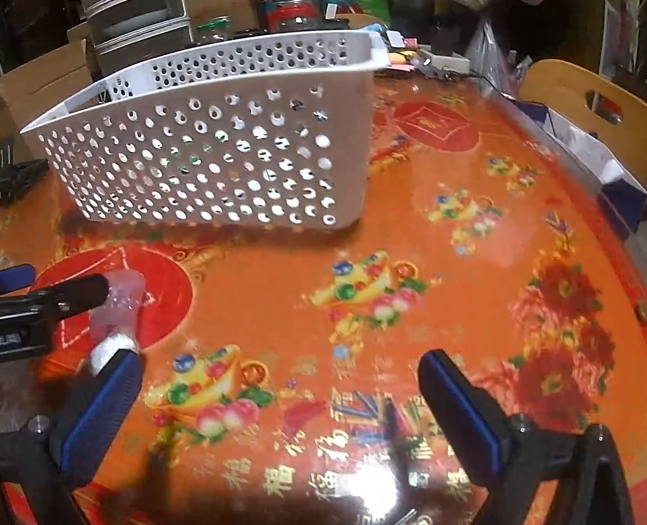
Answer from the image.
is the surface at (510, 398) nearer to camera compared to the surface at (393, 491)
no

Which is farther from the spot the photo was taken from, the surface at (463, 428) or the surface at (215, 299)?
the surface at (215, 299)

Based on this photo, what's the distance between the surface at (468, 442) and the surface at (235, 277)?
18.3 cm

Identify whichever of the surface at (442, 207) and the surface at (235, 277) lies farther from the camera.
the surface at (442, 207)

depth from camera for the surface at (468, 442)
7.3 cm

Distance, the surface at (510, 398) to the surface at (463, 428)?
10.2 cm

